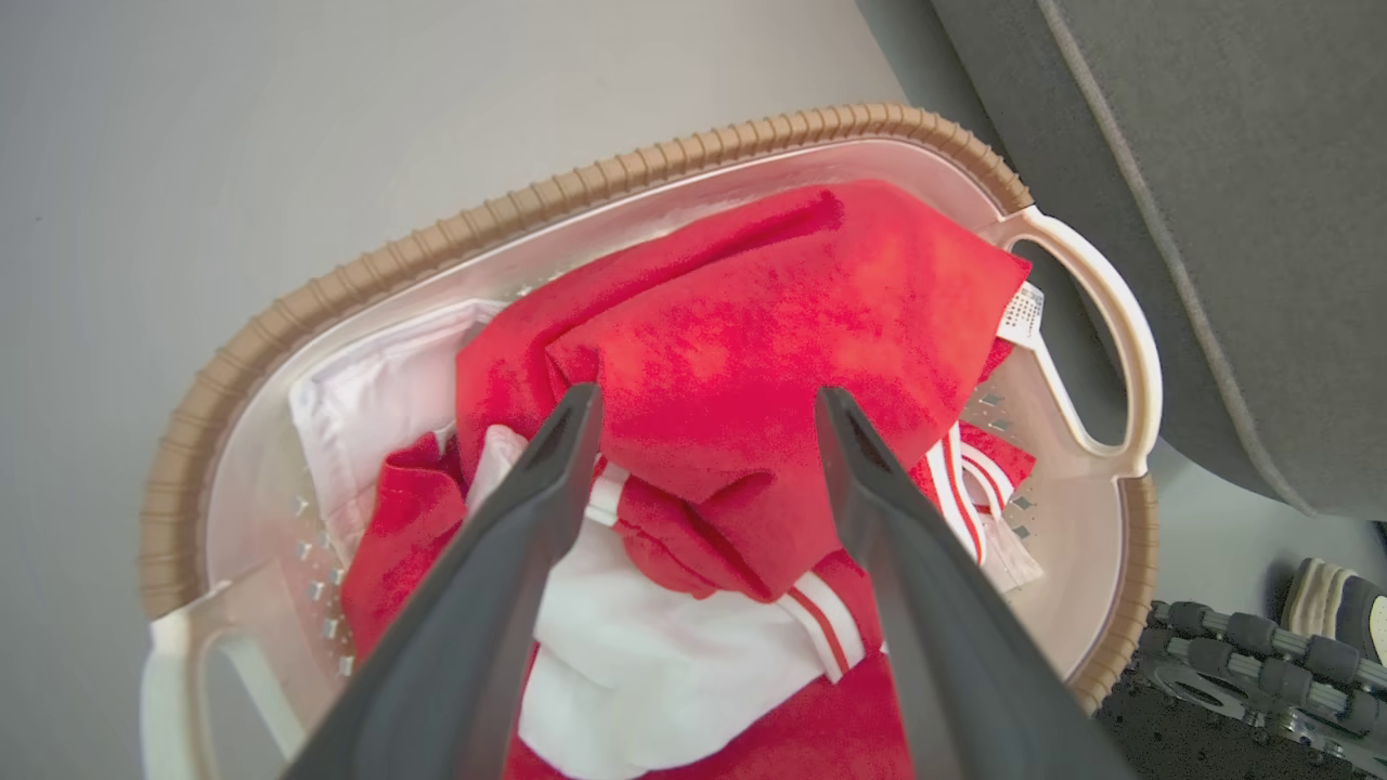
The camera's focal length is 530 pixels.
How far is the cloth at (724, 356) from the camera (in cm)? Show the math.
True size ≈ 12.3 cm
Endpoints: (623, 539), (819, 186)
Apparent size = √((819 − 623)² + (539 − 186)²) = 404 px
Distance from the camera = focal length × true size ÷ apparent size = 530 × 12.3 ÷ 404 = 16.1 cm
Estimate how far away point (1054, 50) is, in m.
0.285
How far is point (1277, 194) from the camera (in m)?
0.232
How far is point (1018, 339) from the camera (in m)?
0.221
